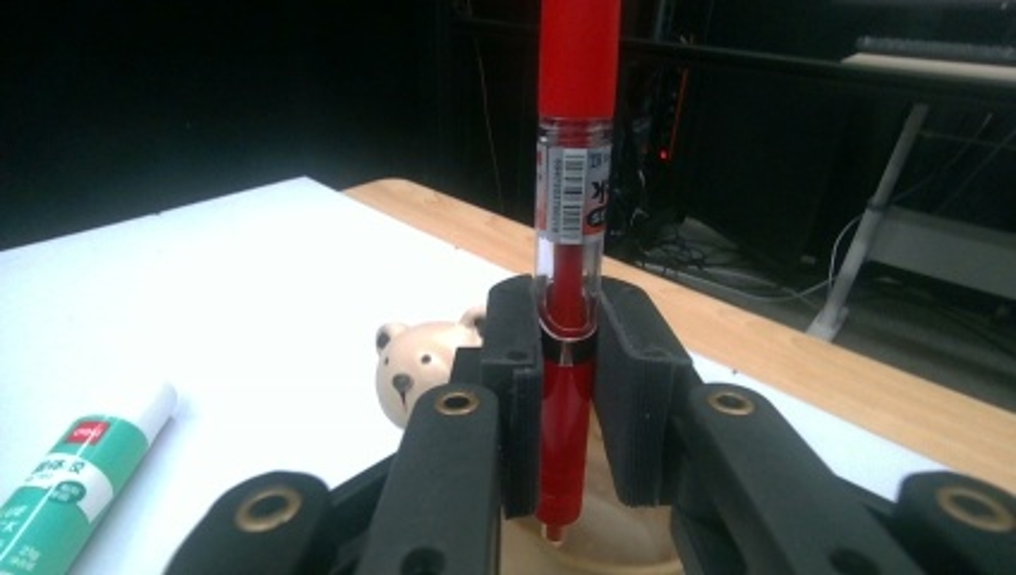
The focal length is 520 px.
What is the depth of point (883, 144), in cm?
140.5
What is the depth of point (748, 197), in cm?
167.1
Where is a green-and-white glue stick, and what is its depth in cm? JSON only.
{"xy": [53, 509], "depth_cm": 15.7}
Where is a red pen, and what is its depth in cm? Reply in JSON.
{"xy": [576, 173], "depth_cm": 6.9}
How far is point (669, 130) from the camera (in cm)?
187.1
